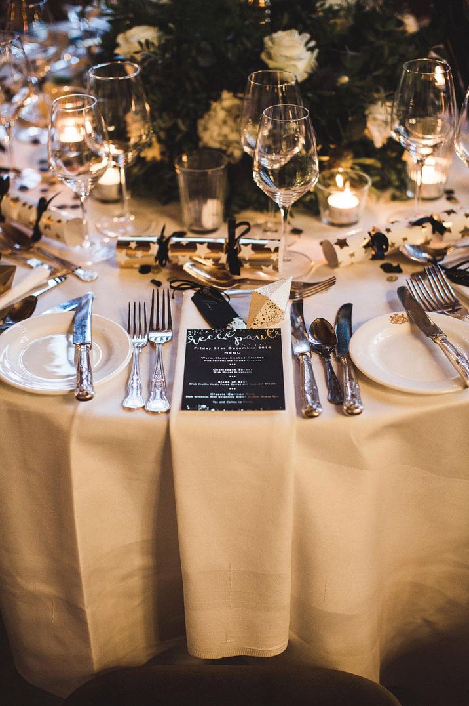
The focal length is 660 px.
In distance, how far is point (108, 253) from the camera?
1479 millimetres

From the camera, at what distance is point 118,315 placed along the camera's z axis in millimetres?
1255

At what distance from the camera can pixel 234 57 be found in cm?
154

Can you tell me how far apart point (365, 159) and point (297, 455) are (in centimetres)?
92

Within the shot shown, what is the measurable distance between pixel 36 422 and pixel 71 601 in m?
0.36

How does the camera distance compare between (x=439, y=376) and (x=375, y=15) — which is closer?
(x=439, y=376)

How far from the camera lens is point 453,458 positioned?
1068 mm

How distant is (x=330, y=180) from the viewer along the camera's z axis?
5.24 feet

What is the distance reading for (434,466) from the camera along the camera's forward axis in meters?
1.08

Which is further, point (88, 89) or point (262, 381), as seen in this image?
point (88, 89)

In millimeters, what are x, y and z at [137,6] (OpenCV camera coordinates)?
(-242, -858, 1638)

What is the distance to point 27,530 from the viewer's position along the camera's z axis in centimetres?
112

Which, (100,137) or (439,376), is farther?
(100,137)

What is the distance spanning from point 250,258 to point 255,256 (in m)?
0.01

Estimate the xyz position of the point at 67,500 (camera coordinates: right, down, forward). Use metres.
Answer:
(-0.27, 0.24, 1.05)

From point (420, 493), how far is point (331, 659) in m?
0.35

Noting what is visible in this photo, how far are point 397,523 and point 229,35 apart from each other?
3.85 feet

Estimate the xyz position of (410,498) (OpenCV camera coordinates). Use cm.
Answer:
(30, 25, 112)

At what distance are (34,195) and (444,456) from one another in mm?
1234

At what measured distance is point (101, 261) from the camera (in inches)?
57.1

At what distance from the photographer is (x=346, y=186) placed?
5.10 ft
